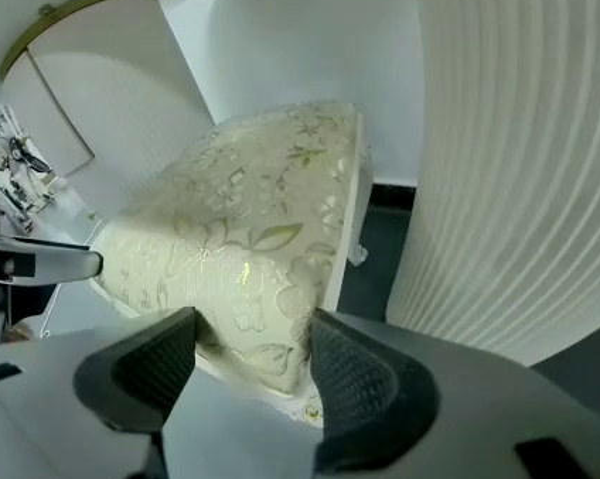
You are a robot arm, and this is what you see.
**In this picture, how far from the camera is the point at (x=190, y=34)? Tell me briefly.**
Estimated at 0.420 m.

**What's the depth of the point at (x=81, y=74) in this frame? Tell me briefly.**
Looks like 0.156 m.

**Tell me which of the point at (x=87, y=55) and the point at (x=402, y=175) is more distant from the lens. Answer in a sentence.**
That's the point at (x=402, y=175).

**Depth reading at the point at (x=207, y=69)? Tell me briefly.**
Close to 0.514 m.

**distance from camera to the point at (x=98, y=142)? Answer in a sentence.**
It's about 0.235 m away.

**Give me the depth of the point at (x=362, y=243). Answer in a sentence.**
It's 0.634 m away.

